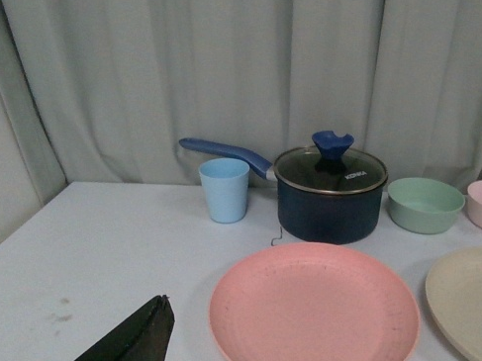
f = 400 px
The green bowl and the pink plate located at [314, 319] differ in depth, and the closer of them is the pink plate.
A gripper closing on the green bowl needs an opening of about 11.3 centimetres.
